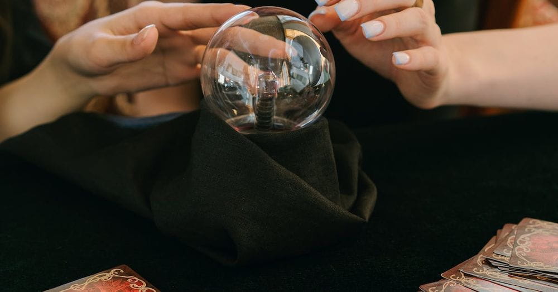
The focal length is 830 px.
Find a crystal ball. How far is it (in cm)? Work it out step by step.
Pixel: (268, 71)
Endpoints: (201, 72), (335, 70)
Size in the image = √((335 - 201)² + (72 - 70)²) = 134 px
Actual size ≈ 10.5 cm
Depth = focal length · actual size / size in the image = 830 · 10.5 / 134 = 65.0 cm
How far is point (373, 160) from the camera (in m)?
0.856
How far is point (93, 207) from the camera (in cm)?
73.9
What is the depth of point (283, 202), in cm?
62.9
